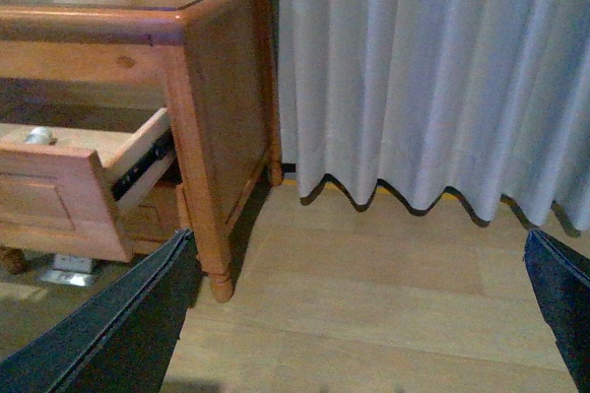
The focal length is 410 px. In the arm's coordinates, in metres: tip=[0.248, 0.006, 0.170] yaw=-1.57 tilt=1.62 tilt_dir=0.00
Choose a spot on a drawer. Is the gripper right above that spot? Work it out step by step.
Drawer: pixel (68, 192)
Going straight down, the gripper lands: below the picture
Offset right in the picture: about -0.269 m
Offset up in the picture: about 0.258 m
Picture right, in the arm's axes = (cos(yaw), sin(yaw)) = (cos(-1.57), sin(-1.57)) = (0.001, -1.000)
Picture up, in the arm's axes = (-sin(yaw), cos(yaw)) = (1.000, 0.001)
Move = offset right * picture right + offset up * picture up = -0.269 * (0.001, -1.000) + 0.258 * (1.000, 0.001) = (0.258, 0.269) m
Goal = tip + move = (0.248, 0.006) + (0.258, 0.269) = (0.506, 0.275) m
Distance to move = sqrt(0.258^2 + 0.269^2) = 0.373 m
Lined up (within 0.02 m)? 0.373 >= 0.02, so no
